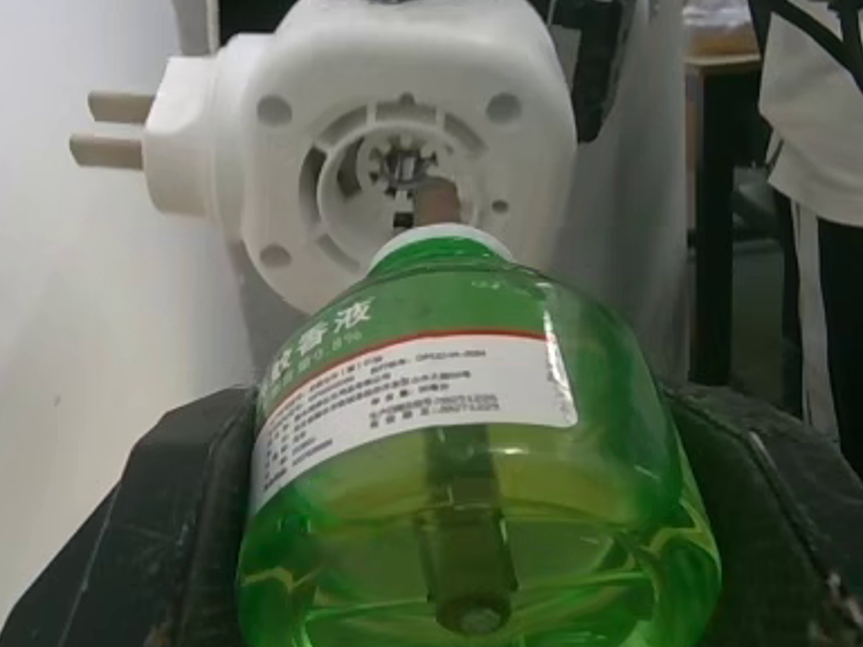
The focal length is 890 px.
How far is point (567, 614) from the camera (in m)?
0.075
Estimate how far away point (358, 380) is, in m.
0.075
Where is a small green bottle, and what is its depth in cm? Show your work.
Location: (479, 549)
Opposite edges: (255, 455), (701, 510)
Apparent size = √((701 − 255)² + (510 − 455)²) = 449 px
Actual size ≈ 3.7 cm
Distance from the camera = focal length × actual size ÷ apparent size = 890 × 3.7 ÷ 449 = 7.3 cm
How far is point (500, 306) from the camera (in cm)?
7.9
